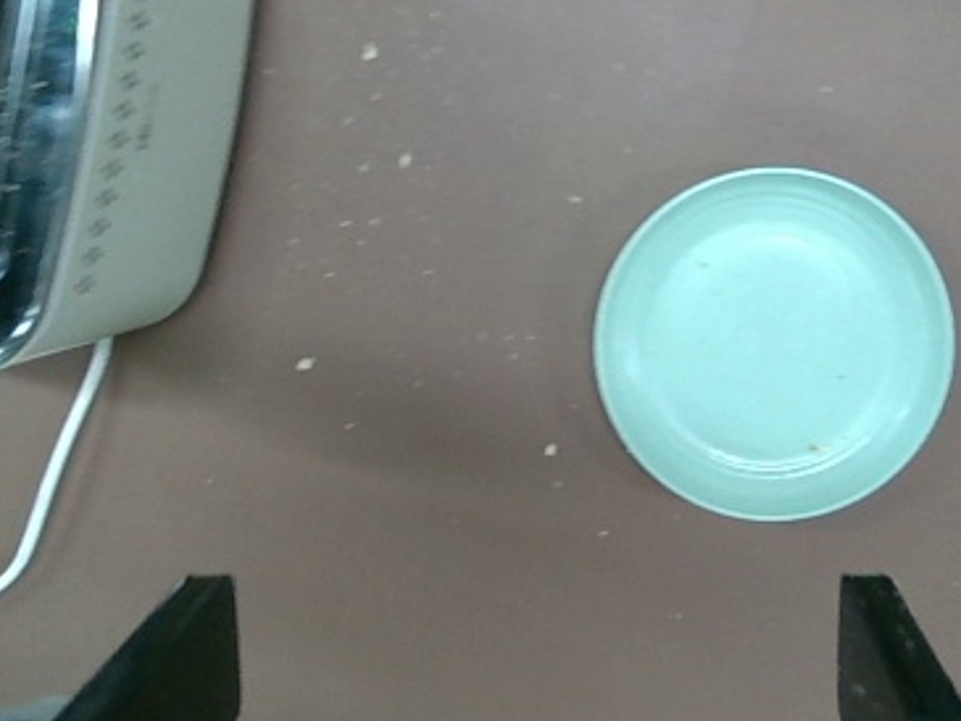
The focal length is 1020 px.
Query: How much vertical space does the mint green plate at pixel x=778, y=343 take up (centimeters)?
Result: 1.5 cm
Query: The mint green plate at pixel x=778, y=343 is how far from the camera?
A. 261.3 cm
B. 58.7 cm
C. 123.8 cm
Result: B.
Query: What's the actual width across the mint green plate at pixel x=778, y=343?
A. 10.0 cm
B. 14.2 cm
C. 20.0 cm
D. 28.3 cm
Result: C.
